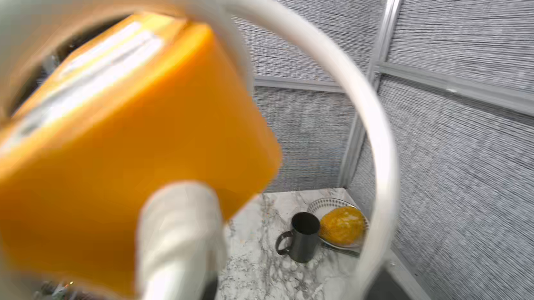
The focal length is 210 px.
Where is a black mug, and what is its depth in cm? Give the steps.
Pixel: (301, 249)
Edges: (289, 230), (317, 245)
Span in pixels = sqrt((317 - 289)**2 + (245 - 230)**2) = 32 px
Real span ~ 8.4 cm
Distance = focal length * real span / span in pixels = 210 * 8.4 / 32 = 55.1 cm
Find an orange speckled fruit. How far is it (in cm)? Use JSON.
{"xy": [341, 230], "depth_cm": 62.8}
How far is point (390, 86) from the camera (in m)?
0.759
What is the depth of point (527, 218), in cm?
42.0
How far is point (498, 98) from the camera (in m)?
0.415
